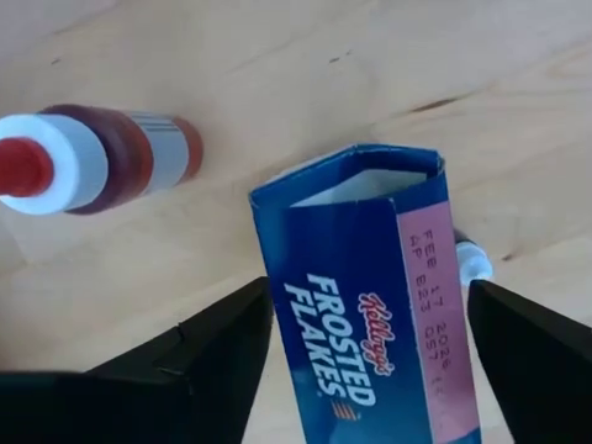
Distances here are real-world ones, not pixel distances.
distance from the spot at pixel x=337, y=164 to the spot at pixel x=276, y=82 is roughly 12 centimeters
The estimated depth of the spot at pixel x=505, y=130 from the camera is 19 centimeters.
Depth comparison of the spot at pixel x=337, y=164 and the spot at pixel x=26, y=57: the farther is the spot at pixel x=26, y=57.
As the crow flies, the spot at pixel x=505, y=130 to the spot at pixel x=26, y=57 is 23 centimeters.
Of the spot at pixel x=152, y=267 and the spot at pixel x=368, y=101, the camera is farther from the spot at pixel x=152, y=267.
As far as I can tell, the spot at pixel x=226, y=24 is 19 centimeters from the camera.
